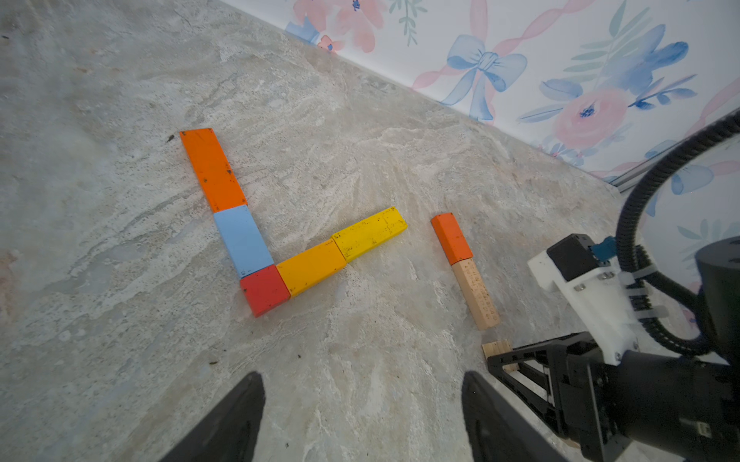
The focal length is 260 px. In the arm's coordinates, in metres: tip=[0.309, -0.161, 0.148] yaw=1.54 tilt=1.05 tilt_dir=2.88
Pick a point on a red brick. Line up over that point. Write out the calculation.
Red brick: at (263, 286)
Where the gripper would land: (299, 391)
Gap right in the image: about -0.041 m
Gap up in the image: about 0.070 m
Image right, in the arm's axes = (cos(yaw), sin(yaw)) = (cos(1.54), sin(1.54)) = (0.031, 1.000)
Image up, in the arm's axes = (-sin(yaw), cos(yaw)) = (-1.000, 0.031)
Move = gap right * image right + gap up * image up = -0.041 * (0.031, 1.000) + 0.070 * (-1.000, 0.031) = (-0.071, -0.039) m
Target = tip + move = (0.309, -0.161) + (-0.071, -0.039) = (0.238, -0.200) m
Length of the move = sqrt((-0.071)^2 + (-0.039)^2) = 0.081 m
Lined up before the move (within 0.02 m)? 0.081 >= 0.02, so no
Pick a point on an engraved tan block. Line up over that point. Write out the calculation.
Engraved tan block: at (476, 295)
Where the gripper would land: (299, 391)
Gap right in the image: about 0.185 m
Gap up in the image: about 0.091 m
Image right, in the arm's axes = (cos(yaw), sin(yaw)) = (cos(1.54), sin(1.54)) = (0.031, 1.000)
Image up, in the arm's axes = (-sin(yaw), cos(yaw)) = (-1.000, 0.031)
Move = gap right * image right + gap up * image up = 0.185 * (0.031, 1.000) + 0.091 * (-1.000, 0.031) = (-0.085, 0.188) m
Target = tip + move = (0.309, -0.161) + (-0.085, 0.188) = (0.224, 0.027) m
Length of the move = sqrt((-0.085)^2 + 0.188^2) = 0.206 m
Lined up before the move (within 0.02 m)? 0.206 >= 0.02, so no
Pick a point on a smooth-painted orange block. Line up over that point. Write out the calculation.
Smooth-painted orange block: at (224, 195)
Where the gripper would land: (299, 391)
Gap right in the image: about -0.088 m
Gap up in the image: about 0.142 m
Image right, in the arm's axes = (cos(yaw), sin(yaw)) = (cos(1.54), sin(1.54)) = (0.031, 1.000)
Image up, in the arm's axes = (-sin(yaw), cos(yaw)) = (-1.000, 0.031)
Move = gap right * image right + gap up * image up = -0.088 * (0.031, 1.000) + 0.142 * (-1.000, 0.031) = (-0.145, -0.084) m
Target = tip + move = (0.309, -0.161) + (-0.145, -0.084) = (0.164, -0.245) m
Length of the move = sqrt((-0.145)^2 + (-0.084)^2) = 0.168 m
Lined up before the move (within 0.02 m)? 0.168 >= 0.02, so no
